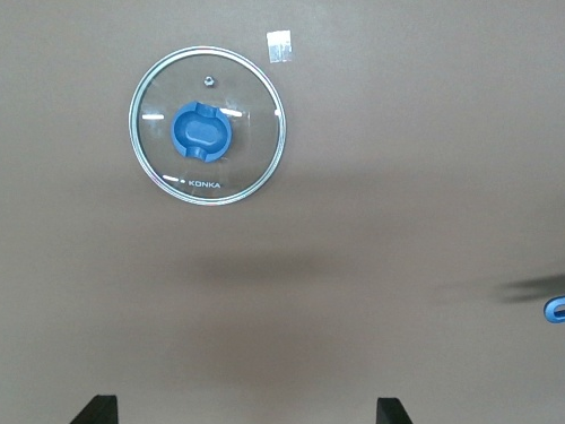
The point at (x=400, y=150) closer than 110 centimetres to the lens?
Yep
If you stretched a string from the point at (x=443, y=167) straight to the point at (x=559, y=101), how long would it be? No need to be exact. Don't use digits.
Fourteen centimetres
Can you measure the lid at (x=208, y=124) to the point at (x=228, y=20)? No need to be exact. Don't use digits.
Eleven centimetres
How much distance separates the camera from the lid at (x=208, y=124)? No need to be exact. Don't use digits.
Forty-five centimetres
How far off is the point at (x=524, y=32) from whoever took this picture? No need to be exact. Don't use digits.
Forty-eight centimetres
depth of the point at (x=228, y=20)
No need to be exact. Don't use digits.
Forty-six centimetres
